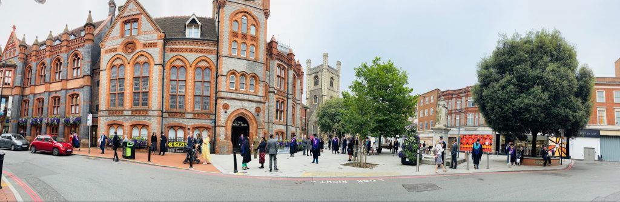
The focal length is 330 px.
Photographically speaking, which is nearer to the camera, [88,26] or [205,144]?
[205,144]

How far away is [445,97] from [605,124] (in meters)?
18.3

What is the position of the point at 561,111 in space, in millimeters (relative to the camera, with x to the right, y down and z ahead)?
(14412, 624, 18797)

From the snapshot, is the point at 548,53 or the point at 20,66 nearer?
the point at 548,53

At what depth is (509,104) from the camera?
64.5 ft

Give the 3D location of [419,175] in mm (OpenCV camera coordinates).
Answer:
(4822, 3241, 14398)

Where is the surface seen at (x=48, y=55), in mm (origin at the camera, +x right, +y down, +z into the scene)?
(-25728, -4472, 32312)

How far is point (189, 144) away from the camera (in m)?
20.0

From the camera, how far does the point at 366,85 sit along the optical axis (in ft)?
98.0

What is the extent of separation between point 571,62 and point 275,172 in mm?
18937

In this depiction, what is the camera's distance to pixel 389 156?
2670cm

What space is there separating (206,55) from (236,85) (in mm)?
3539

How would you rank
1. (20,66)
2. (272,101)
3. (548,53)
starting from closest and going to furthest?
(548,53) < (272,101) < (20,66)

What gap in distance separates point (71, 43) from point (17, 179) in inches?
968

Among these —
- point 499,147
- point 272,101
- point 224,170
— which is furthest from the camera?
point 499,147

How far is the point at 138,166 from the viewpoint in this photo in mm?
15930

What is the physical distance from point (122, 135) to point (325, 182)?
68.1 ft

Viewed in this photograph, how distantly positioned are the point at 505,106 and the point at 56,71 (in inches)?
1539

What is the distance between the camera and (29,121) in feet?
109

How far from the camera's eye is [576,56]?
20.2 m

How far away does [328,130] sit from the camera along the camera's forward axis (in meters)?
57.6

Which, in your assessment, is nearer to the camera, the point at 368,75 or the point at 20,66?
the point at 368,75

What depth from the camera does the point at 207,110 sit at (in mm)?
26391
